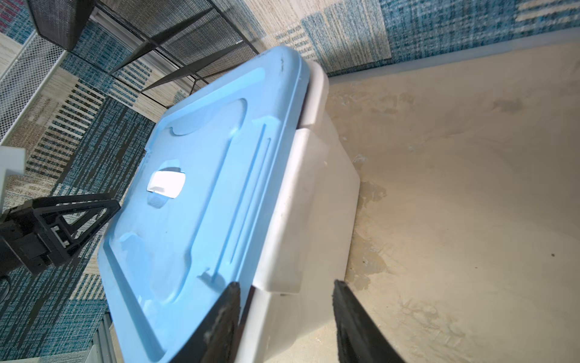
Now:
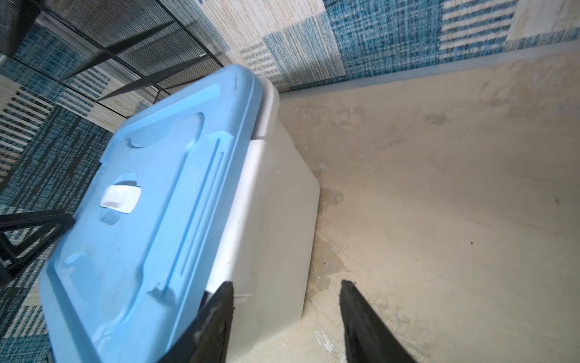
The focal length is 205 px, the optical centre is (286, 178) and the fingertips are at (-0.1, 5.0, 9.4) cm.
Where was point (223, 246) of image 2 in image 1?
[269, 237]
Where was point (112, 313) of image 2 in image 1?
[163, 292]
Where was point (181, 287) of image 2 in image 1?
[231, 275]
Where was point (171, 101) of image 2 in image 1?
[212, 88]
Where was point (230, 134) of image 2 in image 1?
[278, 119]
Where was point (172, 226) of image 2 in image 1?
[219, 215]
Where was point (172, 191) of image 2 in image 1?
[218, 180]
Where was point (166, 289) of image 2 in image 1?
[215, 274]
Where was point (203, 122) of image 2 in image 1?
[246, 108]
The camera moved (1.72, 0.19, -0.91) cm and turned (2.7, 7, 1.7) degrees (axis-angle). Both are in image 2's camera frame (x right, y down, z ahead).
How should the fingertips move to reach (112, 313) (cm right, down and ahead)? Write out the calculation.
Match in image 1: (163, 292)
Lens distortion: small
With the camera's turn undone = (163, 292) rotated by (-2.7, -7, -1.7) degrees = (126, 320)
Parallax in x = 126 - 112 = 14 px
Pixels from centre = 126 - 286 = -160 px
Depth = (focal length * move right - pixels from centre * move ahead) / parallax = (205 * 1.72 - (-160) * (-0.91)) / 14 = (352.6 - 145.6) / 14 = 207 / 14 = 14.8 cm
Right of the camera: about -12.7 cm
Down from the camera: about 9.2 cm
Offset = (right, down, depth) - fingertips = (-12.7, 9.2, 14.8) - (-0.1, 5.0, 9.4) = (-12.6, 4.2, 5.4) cm
Between the fingers? no
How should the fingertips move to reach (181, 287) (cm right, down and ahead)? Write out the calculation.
Match in image 1: (231, 275)
Lens distortion: small
With the camera's turn undone = (231, 275) rotated by (-2.7, -7, -1.7) degrees = (205, 294)
Parallax in x = 205 - 181 = 24 px
Pixels from centre = 205 - 286 = -81 px
Depth = (focal length * move right - pixels from centre * move ahead) / parallax = (205 * 1.72 - (-81) * (-0.91)) / 24 = (352.6 - 73.71) / 24 = 278.89 / 24 = 11.6 cm
Right of the camera: about -6.0 cm
Down from the camera: about 5.8 cm
Offset = (right, down, depth) - fingertips = (-6.0, 5.8, 11.6) - (-0.1, 5.0, 9.4) = (-5.9, 0.8, 2.2) cm
Between the fingers? no
